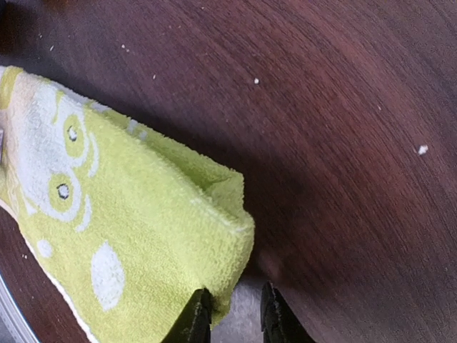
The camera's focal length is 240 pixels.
The TCP must translate sideways to align with the towel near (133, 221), by 2 in left.
The towel is at a depth of 4 in.
The gripper-frame vertical offset from the gripper line to the towel comes out to 1 in up.
